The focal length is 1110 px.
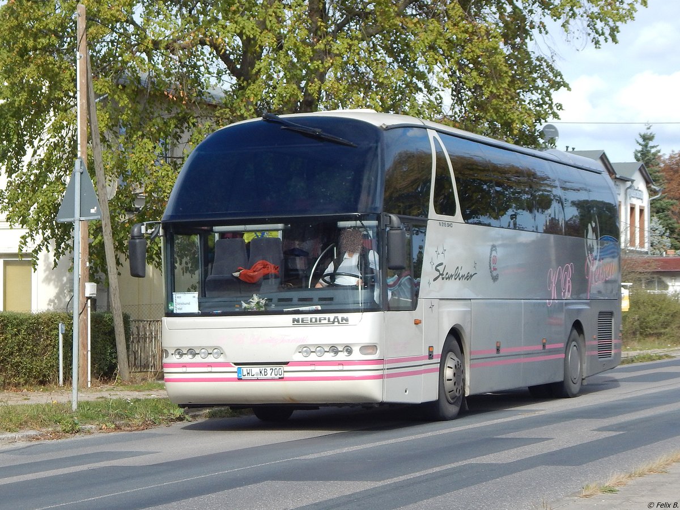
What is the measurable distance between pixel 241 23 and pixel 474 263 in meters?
9.03

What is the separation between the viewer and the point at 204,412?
51.5ft

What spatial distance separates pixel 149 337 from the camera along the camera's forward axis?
83.4 feet

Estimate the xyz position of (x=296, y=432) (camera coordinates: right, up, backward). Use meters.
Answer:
(-0.52, -2.14, -13.41)

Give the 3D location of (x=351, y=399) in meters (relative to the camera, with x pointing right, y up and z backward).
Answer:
(0.13, -1.61, -12.39)

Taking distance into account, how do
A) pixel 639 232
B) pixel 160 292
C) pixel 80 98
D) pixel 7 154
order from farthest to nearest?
pixel 639 232, pixel 160 292, pixel 7 154, pixel 80 98

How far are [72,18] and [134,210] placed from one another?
4.23m

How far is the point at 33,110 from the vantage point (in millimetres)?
23703

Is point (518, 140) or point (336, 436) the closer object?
point (336, 436)

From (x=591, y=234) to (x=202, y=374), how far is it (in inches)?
379

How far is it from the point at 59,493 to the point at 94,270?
52.3 feet

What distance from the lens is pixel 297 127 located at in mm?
13203

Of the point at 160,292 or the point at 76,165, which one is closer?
the point at 76,165

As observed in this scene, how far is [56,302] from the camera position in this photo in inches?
1133

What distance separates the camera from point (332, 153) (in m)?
12.9

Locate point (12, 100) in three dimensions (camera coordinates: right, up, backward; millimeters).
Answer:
(-6721, 3166, -22766)

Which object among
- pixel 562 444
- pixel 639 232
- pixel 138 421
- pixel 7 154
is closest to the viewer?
pixel 562 444

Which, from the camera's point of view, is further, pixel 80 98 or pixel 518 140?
pixel 518 140

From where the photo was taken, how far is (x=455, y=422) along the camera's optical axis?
1404 cm

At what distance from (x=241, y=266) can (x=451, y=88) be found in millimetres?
12555

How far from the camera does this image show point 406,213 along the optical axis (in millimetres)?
13211

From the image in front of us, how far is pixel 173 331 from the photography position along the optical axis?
13.1 meters

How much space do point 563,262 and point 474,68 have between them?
7628 mm
